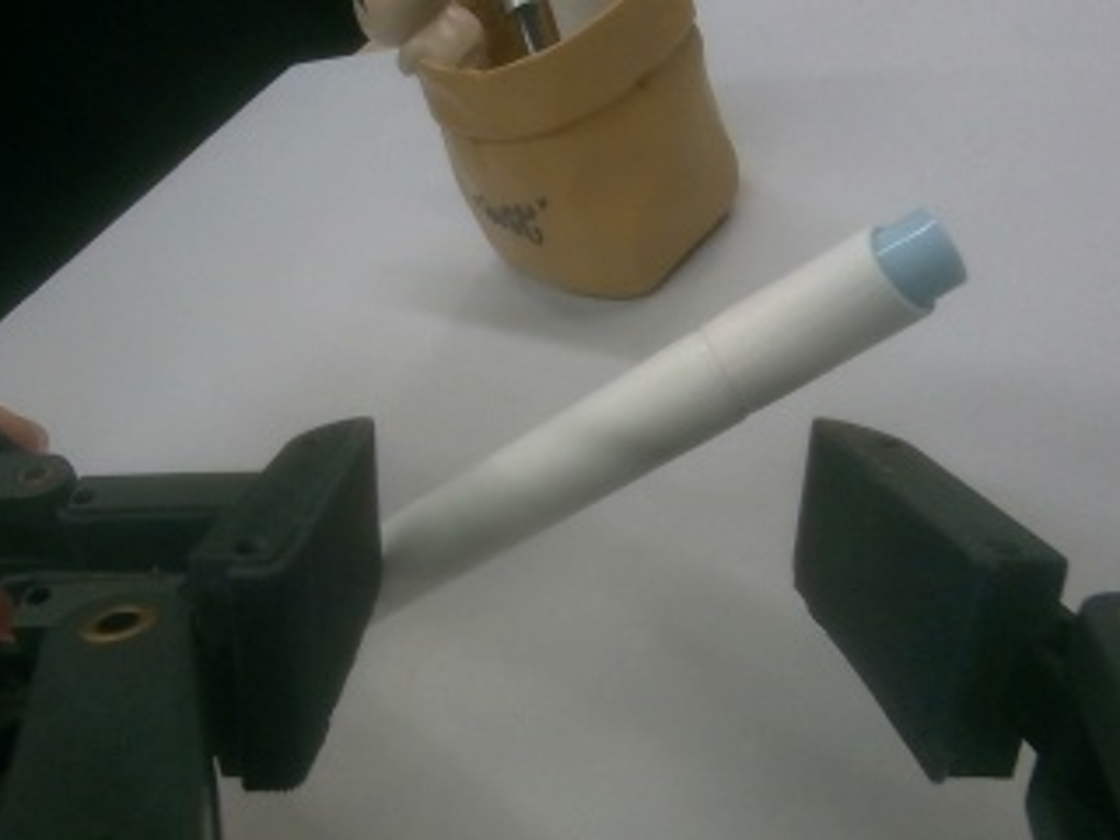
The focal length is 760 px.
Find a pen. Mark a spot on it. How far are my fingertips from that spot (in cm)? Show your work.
Where the fingertips would meet: pixel (584, 464), depth ≈ 11.2 cm
Pen: pixel (659, 428), depth ≈ 9.5 cm
Forward = object depth − fingertip depth = 9.5 − 11.2 = -1.7 cm
Right of the fingertips ≈ 0.8 cm
Down from the fingertips ≈ -0.5 cm
Total distance = √(forward² + right² + down²) = √((-1.7)² + 0.8² + (-0.5)²) = 1.9 cm
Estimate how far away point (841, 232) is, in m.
0.209
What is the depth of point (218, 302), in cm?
34.8
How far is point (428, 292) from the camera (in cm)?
27.7
